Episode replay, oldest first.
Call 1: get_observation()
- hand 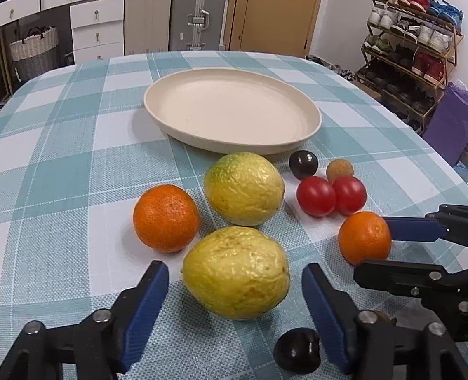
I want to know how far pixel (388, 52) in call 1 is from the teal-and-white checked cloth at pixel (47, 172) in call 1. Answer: Approximately 189.2 cm.
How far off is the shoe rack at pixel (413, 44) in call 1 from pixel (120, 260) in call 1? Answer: Approximately 190.2 cm.
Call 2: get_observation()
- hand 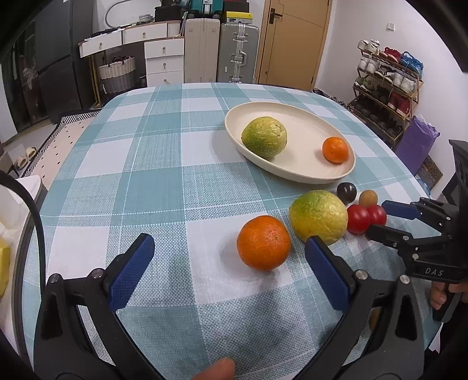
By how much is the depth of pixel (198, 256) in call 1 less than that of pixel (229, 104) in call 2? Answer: 22.9 cm.
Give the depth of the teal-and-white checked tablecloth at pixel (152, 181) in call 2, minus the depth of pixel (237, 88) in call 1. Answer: -15.2 cm.
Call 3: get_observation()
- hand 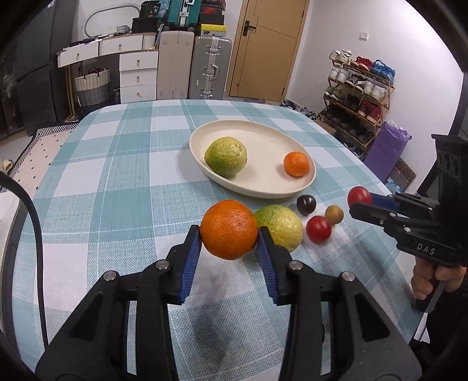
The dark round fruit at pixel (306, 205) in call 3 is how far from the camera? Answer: Approximately 20.4 cm.
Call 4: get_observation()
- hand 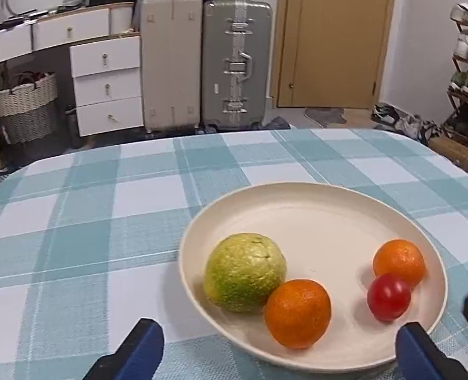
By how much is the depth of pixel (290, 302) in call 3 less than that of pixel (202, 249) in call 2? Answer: 7.1 cm.
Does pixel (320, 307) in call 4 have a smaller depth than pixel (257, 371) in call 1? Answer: No.
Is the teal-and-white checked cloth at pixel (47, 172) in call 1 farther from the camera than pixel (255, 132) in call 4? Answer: No.
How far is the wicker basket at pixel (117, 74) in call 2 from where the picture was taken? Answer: Approximately 110.7 cm.
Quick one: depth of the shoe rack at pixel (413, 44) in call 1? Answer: Approximately 115.4 cm.
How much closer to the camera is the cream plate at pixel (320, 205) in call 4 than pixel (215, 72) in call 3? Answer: 109.2 cm.
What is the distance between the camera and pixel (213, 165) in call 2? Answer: Approximately 20.6 cm.
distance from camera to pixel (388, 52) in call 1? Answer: Approximately 130.2 cm.
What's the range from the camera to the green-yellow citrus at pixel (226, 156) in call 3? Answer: Approximately 20.8 cm.
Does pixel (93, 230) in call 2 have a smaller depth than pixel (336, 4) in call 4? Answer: Yes.
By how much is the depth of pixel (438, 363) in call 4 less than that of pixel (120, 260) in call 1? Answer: 7.6 cm.
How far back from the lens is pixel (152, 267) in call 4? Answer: Approximately 24.1 cm.
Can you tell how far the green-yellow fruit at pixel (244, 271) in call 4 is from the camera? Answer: Approximately 17.7 cm.
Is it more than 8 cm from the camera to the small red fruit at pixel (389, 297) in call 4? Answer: Yes.
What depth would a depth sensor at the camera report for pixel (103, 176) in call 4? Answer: Approximately 37.5 cm.
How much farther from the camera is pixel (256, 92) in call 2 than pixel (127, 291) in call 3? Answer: 35.4 cm.
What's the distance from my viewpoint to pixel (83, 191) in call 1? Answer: Approximately 17.6 cm.
